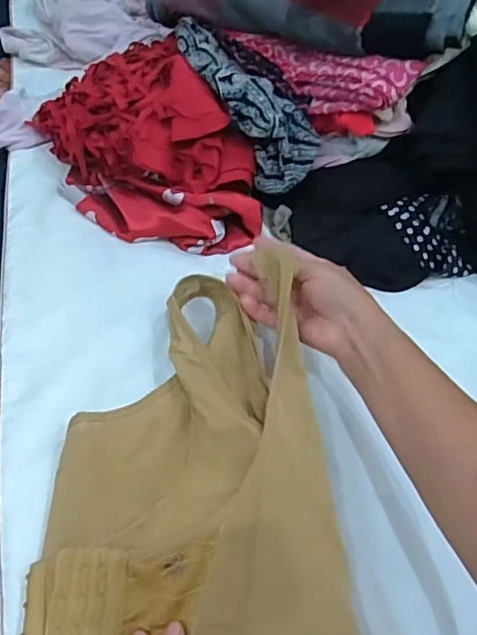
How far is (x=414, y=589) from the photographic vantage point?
404 mm

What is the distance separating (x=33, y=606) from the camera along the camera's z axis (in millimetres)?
362

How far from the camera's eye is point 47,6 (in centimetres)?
83.2

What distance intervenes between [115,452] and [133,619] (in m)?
0.109

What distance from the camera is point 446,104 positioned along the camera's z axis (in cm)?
56.4

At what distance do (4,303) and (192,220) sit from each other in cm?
20.2

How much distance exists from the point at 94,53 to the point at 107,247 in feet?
1.275

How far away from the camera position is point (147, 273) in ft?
1.868

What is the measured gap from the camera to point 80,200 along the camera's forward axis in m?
0.624

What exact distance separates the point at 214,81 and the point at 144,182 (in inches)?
5.38

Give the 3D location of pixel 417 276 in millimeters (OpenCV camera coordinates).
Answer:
(190, -44, 591)

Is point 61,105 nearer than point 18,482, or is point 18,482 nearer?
point 18,482

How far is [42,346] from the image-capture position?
1.609 feet

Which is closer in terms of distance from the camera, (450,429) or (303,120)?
(450,429)

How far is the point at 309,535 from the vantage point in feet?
1.262

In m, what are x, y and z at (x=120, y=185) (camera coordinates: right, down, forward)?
(-0.134, -0.151, 0.628)

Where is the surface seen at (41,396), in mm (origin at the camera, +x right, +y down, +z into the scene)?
(-164, 65, 463)

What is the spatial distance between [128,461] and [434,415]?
8.60 inches

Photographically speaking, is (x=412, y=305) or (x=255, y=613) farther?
(x=412, y=305)

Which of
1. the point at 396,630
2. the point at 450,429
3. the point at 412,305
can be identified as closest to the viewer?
the point at 450,429

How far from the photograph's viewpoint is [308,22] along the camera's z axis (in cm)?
57.1

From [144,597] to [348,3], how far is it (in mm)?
552

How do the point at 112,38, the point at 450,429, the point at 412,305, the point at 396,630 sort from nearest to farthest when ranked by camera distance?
1. the point at 450,429
2. the point at 396,630
3. the point at 412,305
4. the point at 112,38
